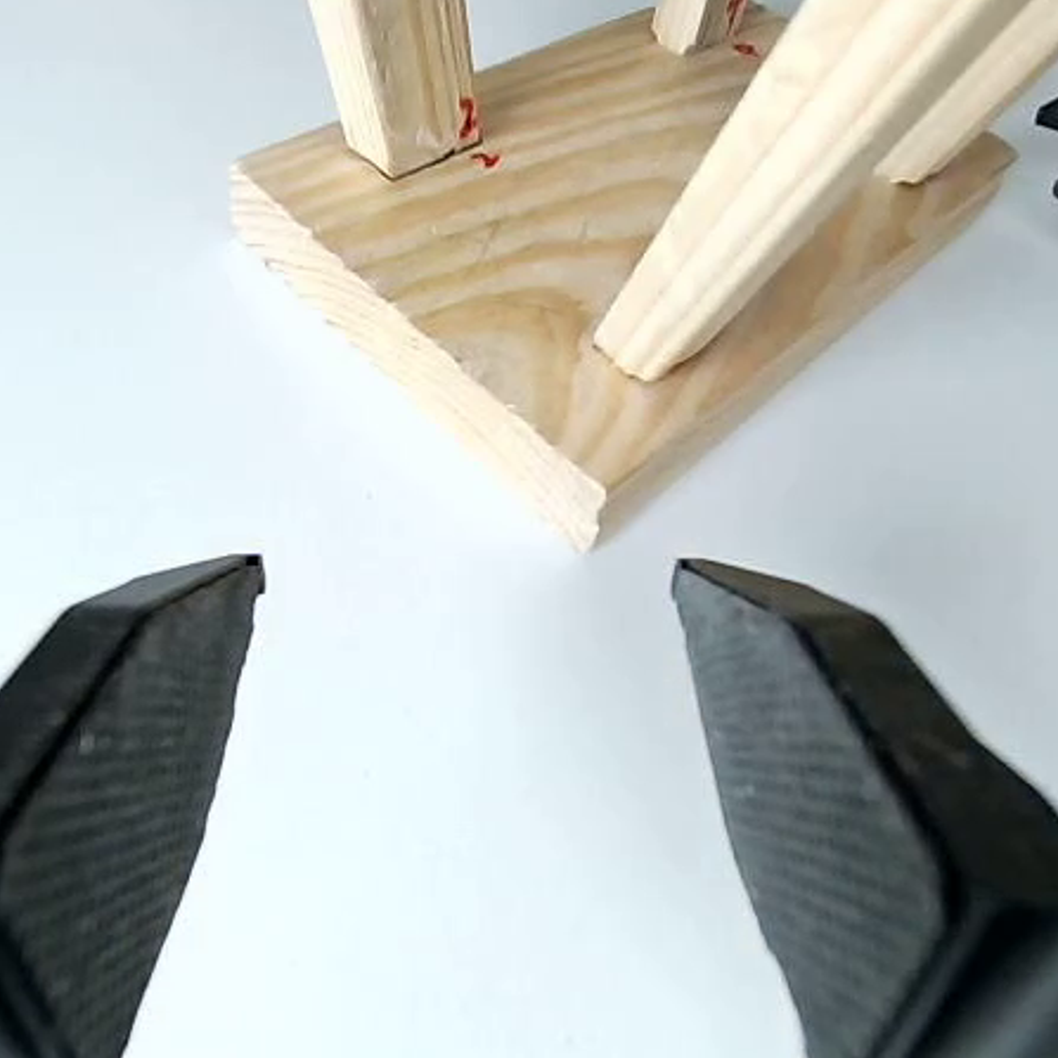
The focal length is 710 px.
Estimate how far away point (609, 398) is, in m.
0.18
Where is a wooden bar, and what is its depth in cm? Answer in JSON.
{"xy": [391, 27], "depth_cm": 17.6}
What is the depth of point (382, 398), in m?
0.20
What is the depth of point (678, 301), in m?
0.16
